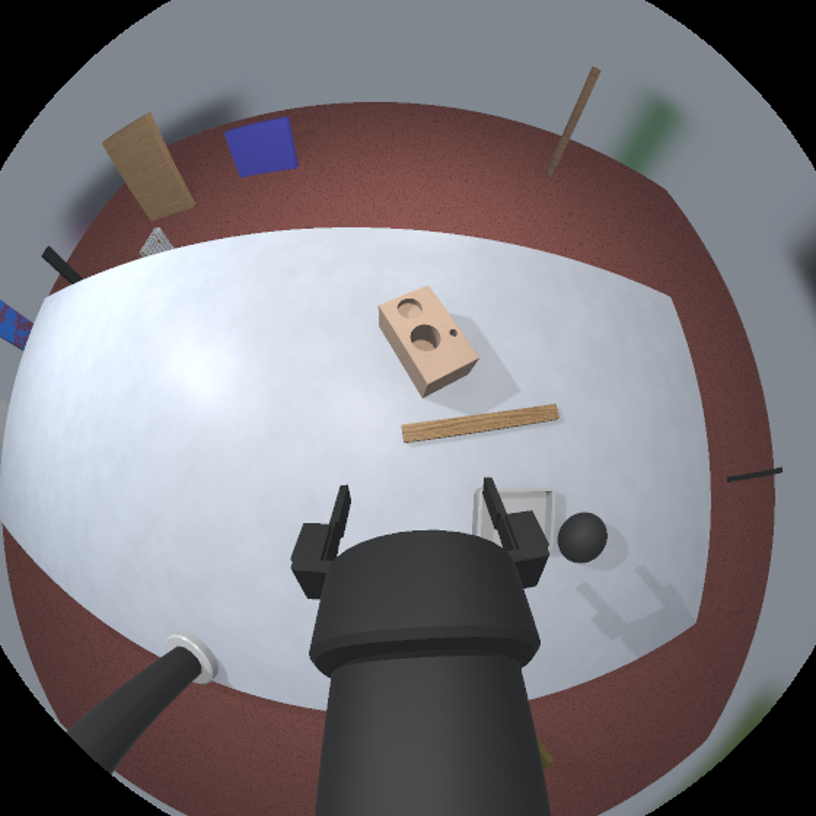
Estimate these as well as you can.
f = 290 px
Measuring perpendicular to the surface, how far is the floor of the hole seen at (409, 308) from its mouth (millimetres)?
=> Approximately 11 millimeters.
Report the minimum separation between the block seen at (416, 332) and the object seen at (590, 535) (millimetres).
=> Approximately 228 millimeters.
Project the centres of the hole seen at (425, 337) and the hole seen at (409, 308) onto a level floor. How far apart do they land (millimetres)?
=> Approximately 44 millimeters.
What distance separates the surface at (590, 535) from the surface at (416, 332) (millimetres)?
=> Approximately 323 millimeters.
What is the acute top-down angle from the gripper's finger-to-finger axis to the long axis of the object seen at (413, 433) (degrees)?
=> Approximately 5°.
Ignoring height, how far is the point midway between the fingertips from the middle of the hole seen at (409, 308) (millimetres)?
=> Approximately 210 millimeters.
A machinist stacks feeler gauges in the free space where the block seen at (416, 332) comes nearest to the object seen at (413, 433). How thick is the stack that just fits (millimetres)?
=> Approximately 31 millimeters.
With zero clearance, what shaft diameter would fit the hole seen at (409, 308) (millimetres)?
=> Approximately 30 millimeters.
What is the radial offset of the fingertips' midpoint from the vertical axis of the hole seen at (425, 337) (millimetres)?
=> Approximately 171 millimeters.
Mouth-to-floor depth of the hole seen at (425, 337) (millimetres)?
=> Approximately 39 millimeters.
